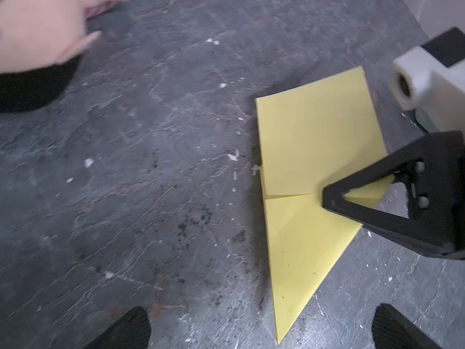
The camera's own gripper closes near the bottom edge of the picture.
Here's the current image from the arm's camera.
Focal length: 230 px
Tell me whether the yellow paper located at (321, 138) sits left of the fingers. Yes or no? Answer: No.
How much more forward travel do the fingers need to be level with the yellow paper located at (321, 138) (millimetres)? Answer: About 130 millimetres.
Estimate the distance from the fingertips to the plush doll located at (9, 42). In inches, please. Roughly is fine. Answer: roughly 7 inches
